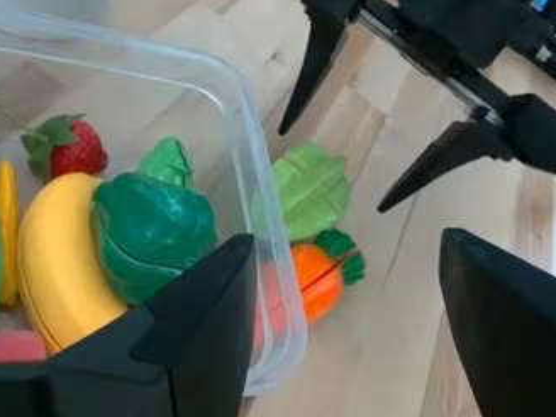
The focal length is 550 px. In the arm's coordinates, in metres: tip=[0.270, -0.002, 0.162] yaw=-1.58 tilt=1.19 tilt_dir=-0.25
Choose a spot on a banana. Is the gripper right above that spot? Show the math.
Banana: at (73, 304)
Going straight down, the gripper lands: below the picture
Gap right in the picture ≈ -0.032 m
Gap up in the picture ≈ 0.045 m
Picture right, in the arm's axes = (cos(yaw), sin(yaw)) = (cos(-1.58), sin(-1.58)) = (-0.009, -1.000)
Picture up, in the arm's axes = (-sin(yaw), cos(yaw)) = (1.000, -0.009)
Move = gap right × picture right + gap up × picture up = -0.032 × (-0.009, -1.000) + 0.045 × (1.000, -0.009) = (0.045, 0.032) m
Target = tip + move = (0.270, -0.002) + (0.045, 0.032) = (0.315, 0.030) m
Distance to move = √(0.045² + 0.032²) = 0.055 m
Lined up (within 0.02 m)? 0.055 ≥ 0.02, so no
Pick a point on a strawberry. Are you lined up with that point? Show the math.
Strawberry: at (61, 144)
Going straight down, the gripper lands: below the picture
Gap right in the picture ≈ -0.059 m
Gap up in the picture ≈ 0.120 m
Picture right, in the arm's axes = (cos(yaw), sin(yaw)) = (cos(-1.58), sin(-1.58)) = (-0.009, -1.000)
Picture up, in the arm's axes = (-sin(yaw), cos(yaw)) = (1.000, -0.009)
Move = gap right × picture right + gap up × picture up = -0.059 × (-0.009, -1.000) + 0.120 × (1.000, -0.009) = (0.121, 0.058) m
Target = tip + move = (0.270, -0.002) + (0.121, 0.058) = (0.391, 0.056) m
Distance to move = √(0.121² + 0.058²) = 0.134 m
Lined up (within 0.02 m)? 0.134 ≥ 0.02, so no
